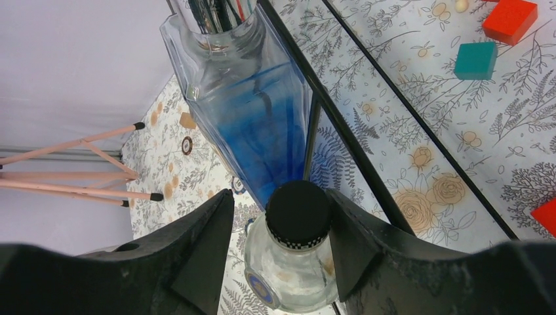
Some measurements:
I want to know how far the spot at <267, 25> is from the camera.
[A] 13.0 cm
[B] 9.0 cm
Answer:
[A] 13.0 cm
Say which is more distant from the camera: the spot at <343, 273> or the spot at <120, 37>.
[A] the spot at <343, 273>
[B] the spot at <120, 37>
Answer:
[B] the spot at <120, 37>
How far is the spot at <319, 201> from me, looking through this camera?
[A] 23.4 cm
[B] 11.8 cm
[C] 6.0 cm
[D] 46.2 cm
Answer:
[B] 11.8 cm
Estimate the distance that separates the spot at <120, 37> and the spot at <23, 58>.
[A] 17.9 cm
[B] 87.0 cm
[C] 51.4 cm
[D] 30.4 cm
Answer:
[A] 17.9 cm
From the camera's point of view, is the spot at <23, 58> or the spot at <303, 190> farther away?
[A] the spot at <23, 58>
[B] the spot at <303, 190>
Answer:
[A] the spot at <23, 58>
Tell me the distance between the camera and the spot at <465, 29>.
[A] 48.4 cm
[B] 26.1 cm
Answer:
[B] 26.1 cm
